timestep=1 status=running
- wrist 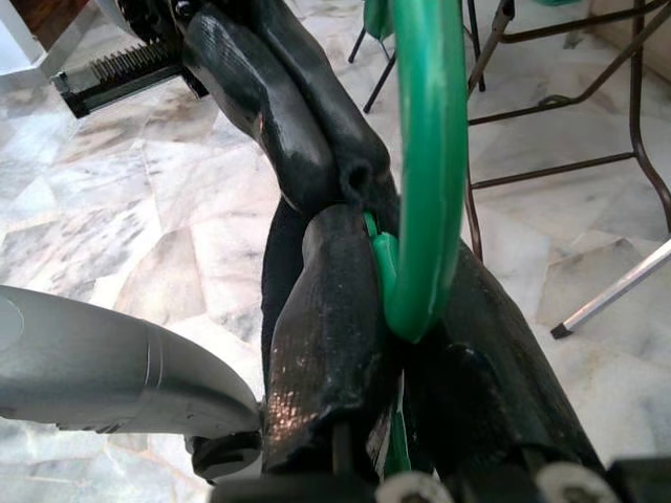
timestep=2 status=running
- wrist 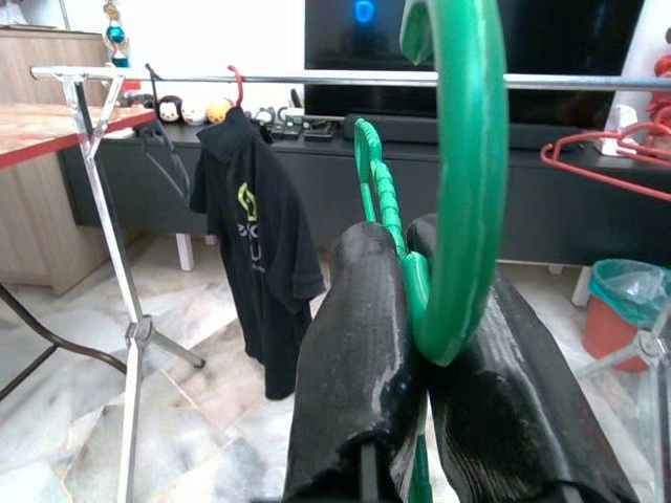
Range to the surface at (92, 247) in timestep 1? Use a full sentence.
The surface at (92, 247) in timestep 1 is at a depth of 1264 millimetres.
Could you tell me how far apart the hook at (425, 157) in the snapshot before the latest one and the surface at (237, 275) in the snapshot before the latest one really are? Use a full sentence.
The direct distance between the hook at (425, 157) in the snapshot before the latest one and the surface at (237, 275) in the snapshot before the latest one works out to 1090 millimetres.
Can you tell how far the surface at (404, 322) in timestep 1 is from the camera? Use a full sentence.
In camera coordinates, the surface at (404, 322) in timestep 1 has a depth of 63 millimetres.
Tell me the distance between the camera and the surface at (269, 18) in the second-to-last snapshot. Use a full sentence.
From where the picture was taken, the surface at (269, 18) in the second-to-last snapshot is about 102 millimetres away.
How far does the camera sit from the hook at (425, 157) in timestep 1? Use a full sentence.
The camera is separated from the hook at (425, 157) in timestep 1 by 66 millimetres.
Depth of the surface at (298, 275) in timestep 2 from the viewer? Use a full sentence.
Looking through the camera, the surface at (298, 275) in timestep 2 is about 636 millimetres away.
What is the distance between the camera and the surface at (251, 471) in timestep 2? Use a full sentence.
The camera sees the surface at (251, 471) in timestep 2 at a depth of 924 millimetres.
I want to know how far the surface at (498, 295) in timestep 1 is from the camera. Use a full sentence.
The scene depth at the surface at (498, 295) in timestep 1 is 69 millimetres.
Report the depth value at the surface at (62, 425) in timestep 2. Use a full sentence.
The surface at (62, 425) in timestep 2 appears at a camera distance of 1015 millimetres.
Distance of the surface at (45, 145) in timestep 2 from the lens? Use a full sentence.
The camera sees the surface at (45, 145) in timestep 2 at a depth of 709 millimetres.
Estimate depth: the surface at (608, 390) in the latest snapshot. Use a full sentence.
Measured from the camera, the surface at (608, 390) in the latest snapshot is 1166 millimetres away.
